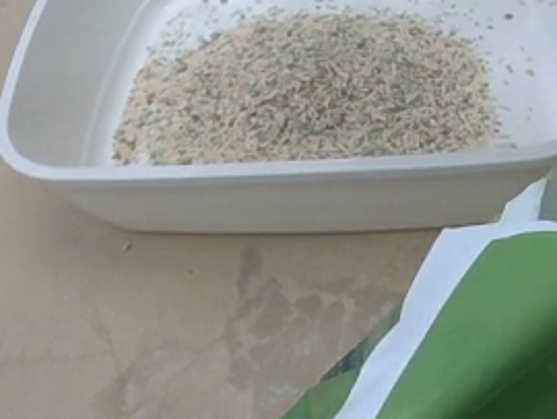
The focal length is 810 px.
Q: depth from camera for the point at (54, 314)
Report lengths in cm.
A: 48.6cm
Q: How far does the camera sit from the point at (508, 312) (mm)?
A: 112mm
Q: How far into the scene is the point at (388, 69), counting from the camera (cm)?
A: 52.8cm
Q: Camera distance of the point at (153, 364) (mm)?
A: 446mm
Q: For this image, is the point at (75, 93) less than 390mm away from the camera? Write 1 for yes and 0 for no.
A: 0
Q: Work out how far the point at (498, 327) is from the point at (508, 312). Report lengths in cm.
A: 0.3cm
